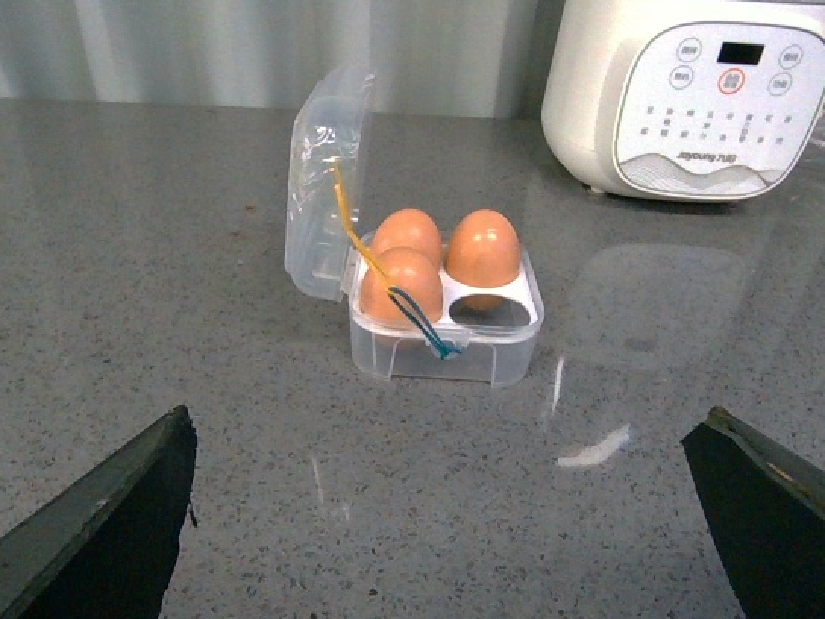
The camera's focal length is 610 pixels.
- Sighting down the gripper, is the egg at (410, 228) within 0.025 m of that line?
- no
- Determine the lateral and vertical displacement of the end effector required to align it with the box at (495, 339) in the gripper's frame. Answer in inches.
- right: 1.7 in, then down: 3.6 in
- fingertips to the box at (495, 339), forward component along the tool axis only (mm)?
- 166 mm
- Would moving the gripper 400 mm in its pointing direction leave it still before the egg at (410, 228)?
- no
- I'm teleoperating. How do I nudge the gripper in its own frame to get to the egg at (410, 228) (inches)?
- right: 0.1 in, then down: 2.4 in, then forward: 9.0 in
